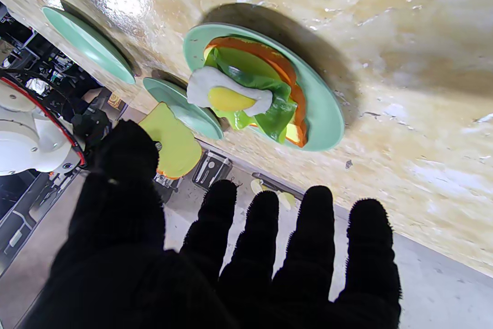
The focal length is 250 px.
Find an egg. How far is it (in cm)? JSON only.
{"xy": [214, 92], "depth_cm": 22.3}
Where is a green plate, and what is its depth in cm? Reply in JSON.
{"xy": [326, 122], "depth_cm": 23.4}
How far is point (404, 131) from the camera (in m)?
0.203
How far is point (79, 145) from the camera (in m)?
0.367
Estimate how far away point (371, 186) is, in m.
0.337
